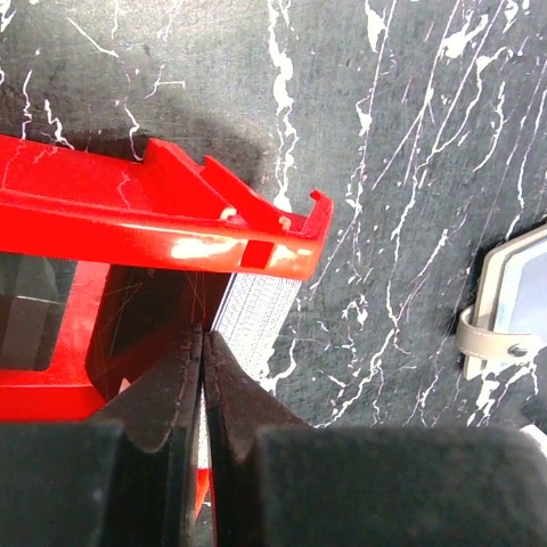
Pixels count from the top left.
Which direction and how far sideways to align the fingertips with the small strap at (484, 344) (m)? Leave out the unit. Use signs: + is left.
-0.159

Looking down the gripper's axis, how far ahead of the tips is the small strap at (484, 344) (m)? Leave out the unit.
0.066

